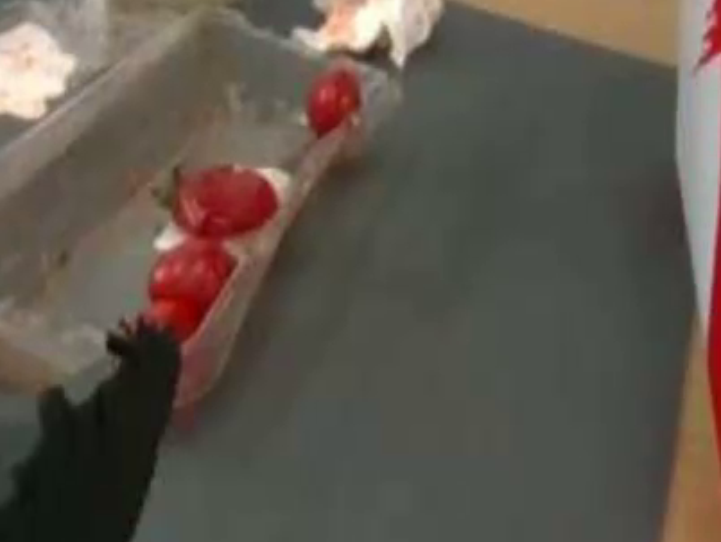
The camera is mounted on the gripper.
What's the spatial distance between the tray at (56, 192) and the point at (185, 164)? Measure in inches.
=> 2.4 in
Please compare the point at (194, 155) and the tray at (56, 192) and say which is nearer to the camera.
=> the tray at (56, 192)
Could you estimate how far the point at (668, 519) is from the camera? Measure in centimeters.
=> 27.5 cm
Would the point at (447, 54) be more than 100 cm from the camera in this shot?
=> no
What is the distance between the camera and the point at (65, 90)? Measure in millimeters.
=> 387 mm
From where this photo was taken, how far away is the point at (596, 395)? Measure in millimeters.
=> 313 mm
